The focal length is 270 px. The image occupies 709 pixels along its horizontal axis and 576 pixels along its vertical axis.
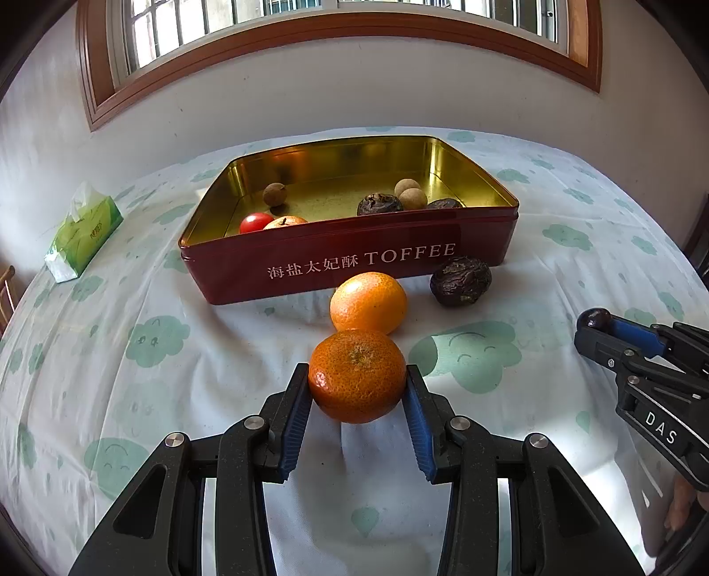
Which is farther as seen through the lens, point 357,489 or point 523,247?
point 523,247

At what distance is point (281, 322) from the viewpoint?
6.52 inches

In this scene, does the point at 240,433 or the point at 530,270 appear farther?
the point at 530,270

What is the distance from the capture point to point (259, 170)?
273mm

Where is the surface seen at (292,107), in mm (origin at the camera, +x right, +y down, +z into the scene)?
(-152, -457, 515)

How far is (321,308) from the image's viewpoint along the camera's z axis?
0.17 metres

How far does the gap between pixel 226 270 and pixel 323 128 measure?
1.852ft

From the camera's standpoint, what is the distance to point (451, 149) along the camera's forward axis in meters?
0.24

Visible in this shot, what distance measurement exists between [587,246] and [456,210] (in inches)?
7.60

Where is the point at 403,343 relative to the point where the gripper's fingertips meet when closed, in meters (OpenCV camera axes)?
(0.027, -0.010, 0.021)

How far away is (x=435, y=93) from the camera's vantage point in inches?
19.39

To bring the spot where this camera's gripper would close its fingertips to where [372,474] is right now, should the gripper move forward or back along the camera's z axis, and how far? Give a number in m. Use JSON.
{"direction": "back", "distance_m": 0.026}

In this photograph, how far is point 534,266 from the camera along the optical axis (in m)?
0.19

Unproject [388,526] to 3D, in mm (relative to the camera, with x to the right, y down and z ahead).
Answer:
(14, 98, 88)

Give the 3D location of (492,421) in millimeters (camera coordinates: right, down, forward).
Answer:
(69, 62, 116)

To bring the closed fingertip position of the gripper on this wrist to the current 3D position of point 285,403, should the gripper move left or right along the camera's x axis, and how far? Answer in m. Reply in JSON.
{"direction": "left", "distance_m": 0.025}

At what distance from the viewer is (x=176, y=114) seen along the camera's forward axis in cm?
47.3

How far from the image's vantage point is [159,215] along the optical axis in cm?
29.8

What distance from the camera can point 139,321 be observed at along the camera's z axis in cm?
17.0

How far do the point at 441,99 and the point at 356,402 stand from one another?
0.69 metres

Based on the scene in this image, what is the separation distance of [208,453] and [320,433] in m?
0.06

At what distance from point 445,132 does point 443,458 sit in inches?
21.40

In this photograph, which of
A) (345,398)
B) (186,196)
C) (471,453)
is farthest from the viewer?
(186,196)

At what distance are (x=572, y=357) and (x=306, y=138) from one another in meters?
0.51

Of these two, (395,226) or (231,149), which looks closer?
(395,226)

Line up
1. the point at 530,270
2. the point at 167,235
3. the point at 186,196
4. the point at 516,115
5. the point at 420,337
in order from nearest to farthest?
the point at 420,337 → the point at 530,270 → the point at 167,235 → the point at 186,196 → the point at 516,115

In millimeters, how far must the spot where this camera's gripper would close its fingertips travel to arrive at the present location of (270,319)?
70
